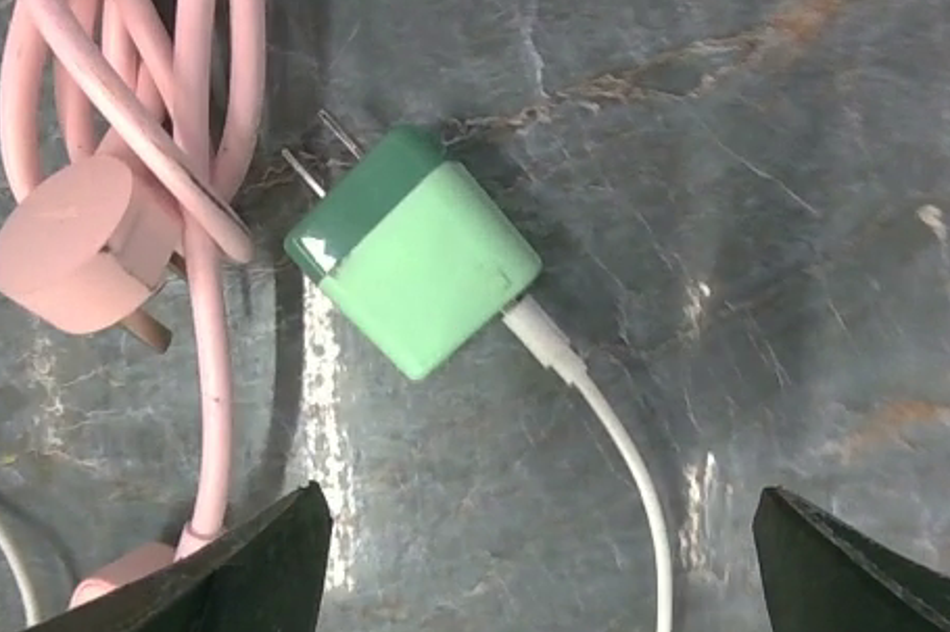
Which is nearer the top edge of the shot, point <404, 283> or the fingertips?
Point <404, 283>
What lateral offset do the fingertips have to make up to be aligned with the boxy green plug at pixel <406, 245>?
Left 30mm
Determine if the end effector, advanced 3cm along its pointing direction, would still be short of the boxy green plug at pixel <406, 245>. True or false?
True
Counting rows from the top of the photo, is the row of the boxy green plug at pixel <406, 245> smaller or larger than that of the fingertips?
Smaller
